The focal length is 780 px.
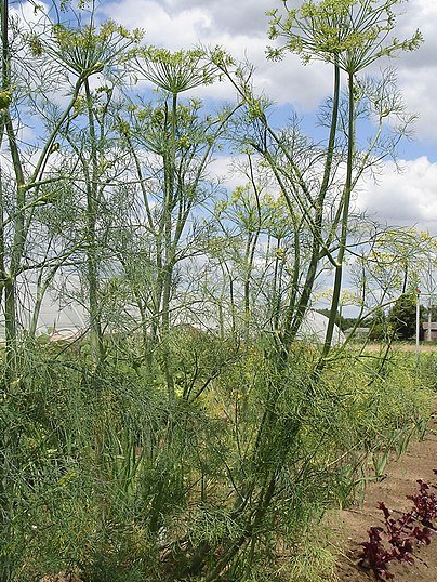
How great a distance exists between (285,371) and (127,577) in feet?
4.19

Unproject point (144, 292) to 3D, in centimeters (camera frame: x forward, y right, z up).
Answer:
(401, -38, -1)

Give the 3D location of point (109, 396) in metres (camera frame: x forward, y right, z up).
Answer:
(3.26, -0.46, -0.44)

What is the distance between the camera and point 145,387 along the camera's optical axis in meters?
3.50

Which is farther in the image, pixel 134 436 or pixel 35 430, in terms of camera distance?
pixel 134 436

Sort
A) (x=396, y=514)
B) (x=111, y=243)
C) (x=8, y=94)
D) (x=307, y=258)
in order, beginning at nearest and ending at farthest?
(x=8, y=94) → (x=111, y=243) → (x=307, y=258) → (x=396, y=514)

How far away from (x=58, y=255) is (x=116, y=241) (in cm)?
38

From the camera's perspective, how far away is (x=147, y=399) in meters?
3.29

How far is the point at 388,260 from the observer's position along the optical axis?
4.49 metres

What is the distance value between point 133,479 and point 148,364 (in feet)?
2.09

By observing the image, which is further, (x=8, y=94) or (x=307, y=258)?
(x=307, y=258)

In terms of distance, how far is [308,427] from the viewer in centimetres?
410

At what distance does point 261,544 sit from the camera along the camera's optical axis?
14.1 ft

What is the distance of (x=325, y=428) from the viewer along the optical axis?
3.97m

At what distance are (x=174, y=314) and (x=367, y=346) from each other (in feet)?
7.00

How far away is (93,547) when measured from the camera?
3508 mm

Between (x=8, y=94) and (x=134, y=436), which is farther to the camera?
(x=134, y=436)

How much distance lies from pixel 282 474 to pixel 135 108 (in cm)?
232

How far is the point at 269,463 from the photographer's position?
4081mm

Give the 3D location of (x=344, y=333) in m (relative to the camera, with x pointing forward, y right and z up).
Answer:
(5.27, 0.85, -0.29)

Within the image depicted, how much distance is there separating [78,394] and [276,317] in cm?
139

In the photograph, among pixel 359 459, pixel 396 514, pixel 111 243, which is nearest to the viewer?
pixel 111 243

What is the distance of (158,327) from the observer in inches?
161
